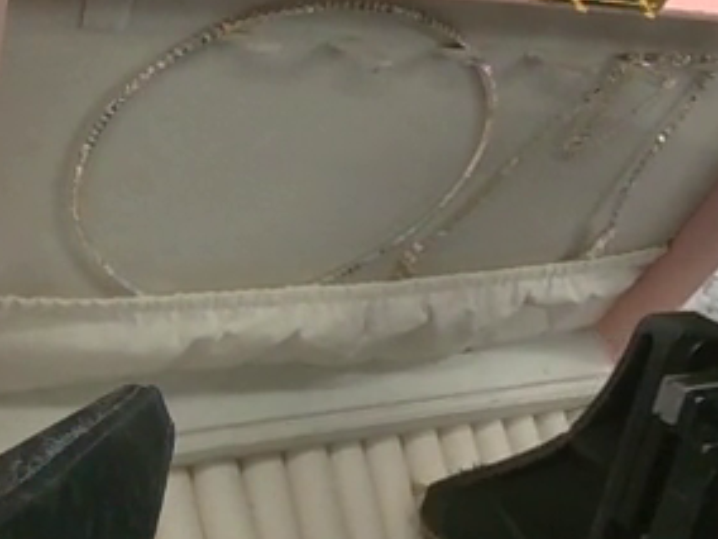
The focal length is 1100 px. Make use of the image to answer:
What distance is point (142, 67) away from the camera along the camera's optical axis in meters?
0.222

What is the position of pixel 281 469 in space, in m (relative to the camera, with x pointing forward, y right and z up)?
(0.341, -0.022, -0.061)

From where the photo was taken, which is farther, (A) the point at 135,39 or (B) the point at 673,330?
(B) the point at 673,330

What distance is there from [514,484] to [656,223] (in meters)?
0.101

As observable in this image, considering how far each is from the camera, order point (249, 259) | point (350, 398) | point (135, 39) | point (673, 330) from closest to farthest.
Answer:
point (135, 39) < point (673, 330) < point (249, 259) < point (350, 398)

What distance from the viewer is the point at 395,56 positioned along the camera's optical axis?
0.790ft

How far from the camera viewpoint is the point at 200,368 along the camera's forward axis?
0.310 m

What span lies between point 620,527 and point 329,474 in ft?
0.393

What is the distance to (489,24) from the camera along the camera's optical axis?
239 millimetres

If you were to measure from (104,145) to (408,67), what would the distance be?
6.7 centimetres

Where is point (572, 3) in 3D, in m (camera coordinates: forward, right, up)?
(0.211, 0.042, 0.052)

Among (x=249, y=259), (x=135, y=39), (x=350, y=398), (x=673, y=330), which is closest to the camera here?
(x=135, y=39)

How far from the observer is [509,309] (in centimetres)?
34.0

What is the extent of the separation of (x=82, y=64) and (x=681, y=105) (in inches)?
6.24

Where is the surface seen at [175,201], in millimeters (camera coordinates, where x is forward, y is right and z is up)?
(261, -41, 16)

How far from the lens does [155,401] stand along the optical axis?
14.8 centimetres

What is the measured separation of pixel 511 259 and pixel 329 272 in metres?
0.060

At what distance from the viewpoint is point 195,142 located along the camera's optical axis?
0.810 feet

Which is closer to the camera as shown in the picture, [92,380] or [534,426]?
[92,380]

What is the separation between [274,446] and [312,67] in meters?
0.140

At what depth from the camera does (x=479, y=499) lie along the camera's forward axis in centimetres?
30.9

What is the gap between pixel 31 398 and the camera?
0.303m
